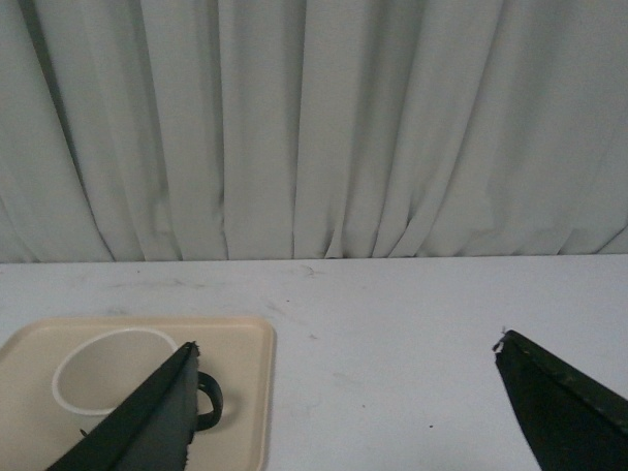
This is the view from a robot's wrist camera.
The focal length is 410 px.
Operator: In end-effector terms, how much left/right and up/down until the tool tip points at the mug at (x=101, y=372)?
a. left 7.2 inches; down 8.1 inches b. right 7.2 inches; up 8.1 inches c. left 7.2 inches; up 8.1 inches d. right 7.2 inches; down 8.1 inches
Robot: a.
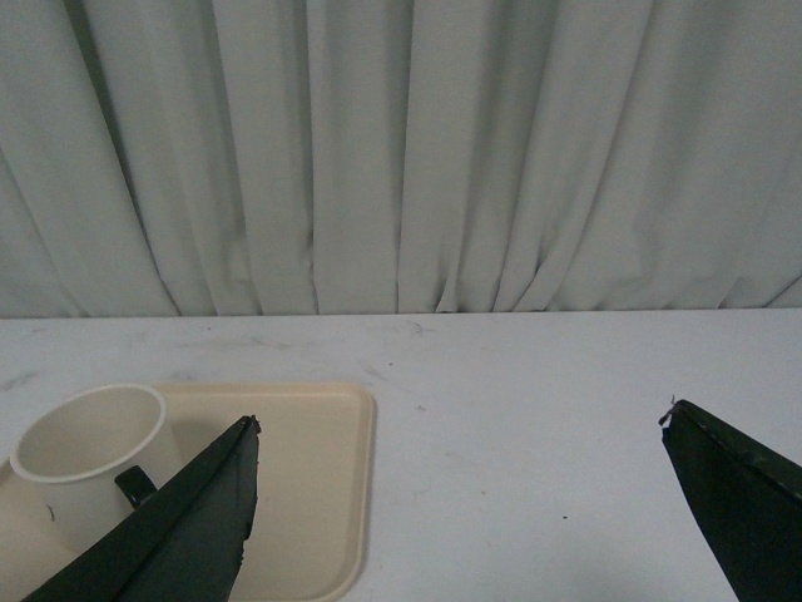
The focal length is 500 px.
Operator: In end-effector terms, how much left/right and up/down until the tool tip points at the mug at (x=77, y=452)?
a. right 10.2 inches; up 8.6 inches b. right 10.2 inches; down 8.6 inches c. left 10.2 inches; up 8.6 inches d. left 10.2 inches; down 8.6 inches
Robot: d.
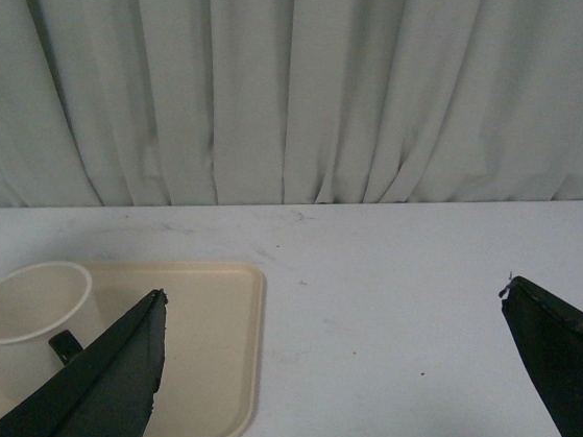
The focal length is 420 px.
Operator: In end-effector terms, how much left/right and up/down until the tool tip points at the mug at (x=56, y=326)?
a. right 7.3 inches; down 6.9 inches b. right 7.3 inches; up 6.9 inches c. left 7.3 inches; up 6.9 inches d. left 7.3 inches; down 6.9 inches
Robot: d.
